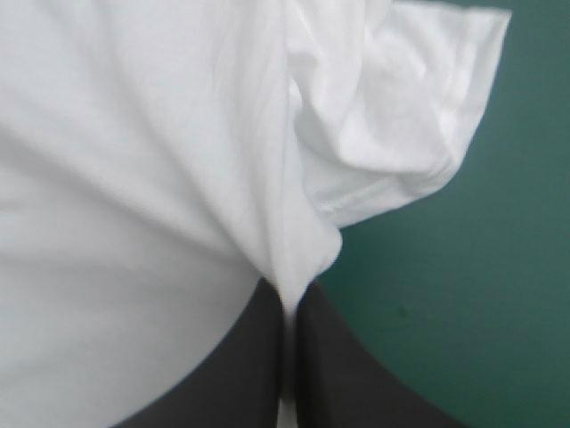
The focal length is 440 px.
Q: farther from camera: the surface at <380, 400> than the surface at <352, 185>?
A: No
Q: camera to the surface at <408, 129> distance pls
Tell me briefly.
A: The surface at <408, 129> appears at a camera distance of 0.21 meters.
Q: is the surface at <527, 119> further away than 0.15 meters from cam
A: Yes
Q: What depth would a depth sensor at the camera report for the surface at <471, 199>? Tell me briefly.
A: The distance from the camera to the surface at <471, 199> is 0.21 meters.
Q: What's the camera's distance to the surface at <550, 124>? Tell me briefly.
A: The surface at <550, 124> has a depth from the camera of 0.21 meters.
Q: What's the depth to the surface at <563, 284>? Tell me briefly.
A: In this image, the depth of the surface at <563, 284> is roughly 0.22 meters.
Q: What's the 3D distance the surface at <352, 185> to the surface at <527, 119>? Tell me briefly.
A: distance from the surface at <352, 185> to the surface at <527, 119> is roughly 0.09 meters
